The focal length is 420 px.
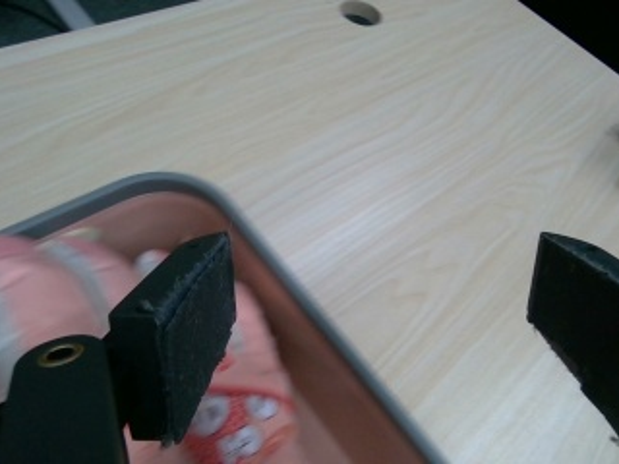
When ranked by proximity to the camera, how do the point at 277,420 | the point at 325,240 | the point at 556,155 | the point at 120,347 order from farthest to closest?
the point at 556,155, the point at 325,240, the point at 277,420, the point at 120,347

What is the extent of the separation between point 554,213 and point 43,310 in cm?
38.3

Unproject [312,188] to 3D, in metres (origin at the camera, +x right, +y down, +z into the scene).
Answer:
(0.003, -0.035, 0.335)

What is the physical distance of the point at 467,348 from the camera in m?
0.284

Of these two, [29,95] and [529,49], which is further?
[529,49]

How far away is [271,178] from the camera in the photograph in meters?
0.334

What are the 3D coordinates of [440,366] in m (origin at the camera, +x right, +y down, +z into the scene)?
(0.088, 0.090, 0.275)

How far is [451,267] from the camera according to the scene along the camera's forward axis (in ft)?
1.037

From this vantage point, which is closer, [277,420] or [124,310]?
[124,310]

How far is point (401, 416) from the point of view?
0.168 metres

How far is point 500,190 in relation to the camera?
0.368 metres

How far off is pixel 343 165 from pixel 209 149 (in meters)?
0.108

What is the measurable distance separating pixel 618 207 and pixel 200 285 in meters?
0.444

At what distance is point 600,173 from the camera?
40.6cm

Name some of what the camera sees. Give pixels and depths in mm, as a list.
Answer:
- pink gloves (236, 426): 161 mm

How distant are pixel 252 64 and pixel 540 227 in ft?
0.991

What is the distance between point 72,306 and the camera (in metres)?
0.150

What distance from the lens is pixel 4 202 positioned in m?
0.291
